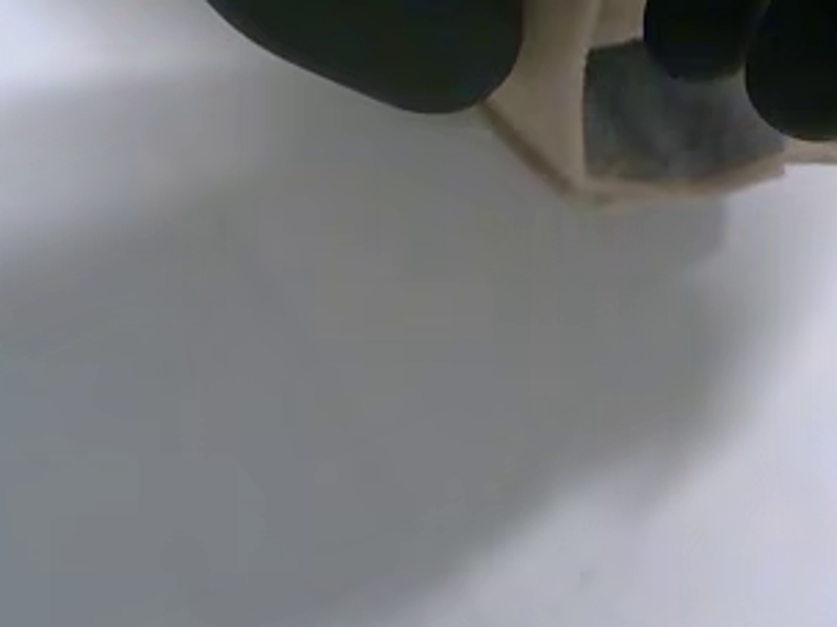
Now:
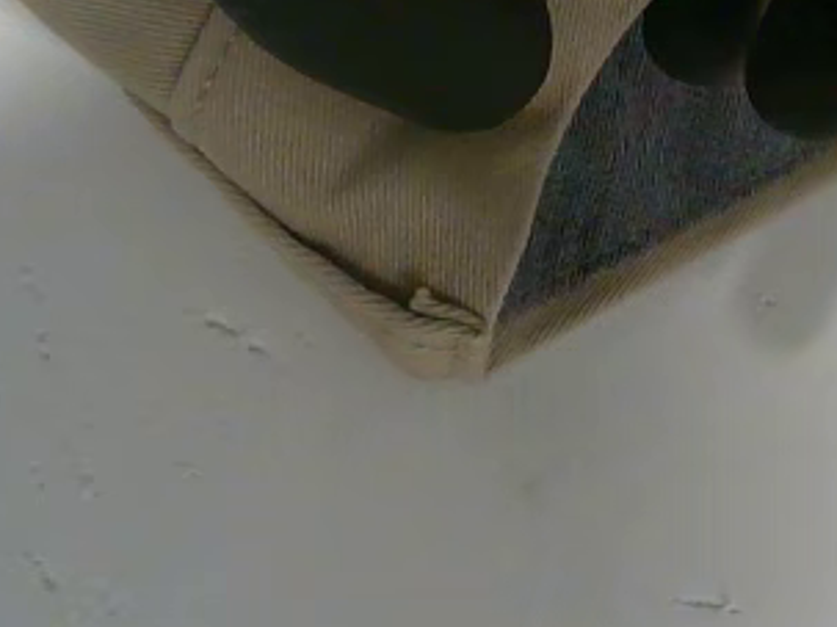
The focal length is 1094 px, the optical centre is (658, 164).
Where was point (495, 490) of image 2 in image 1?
out of view
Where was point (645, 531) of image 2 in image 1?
out of view
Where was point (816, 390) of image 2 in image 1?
out of view
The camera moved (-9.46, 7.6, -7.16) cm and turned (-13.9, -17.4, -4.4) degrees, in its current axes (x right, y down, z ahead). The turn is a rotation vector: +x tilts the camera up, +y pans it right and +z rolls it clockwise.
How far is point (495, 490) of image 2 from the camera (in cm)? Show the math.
Same point in image 1: out of view, so can't triangulate
Depth by eye ≈ 13.0 cm
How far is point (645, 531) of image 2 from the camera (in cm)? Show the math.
Same point in image 1: out of view, so can't triangulate
Depth by eye ≈ 13.4 cm
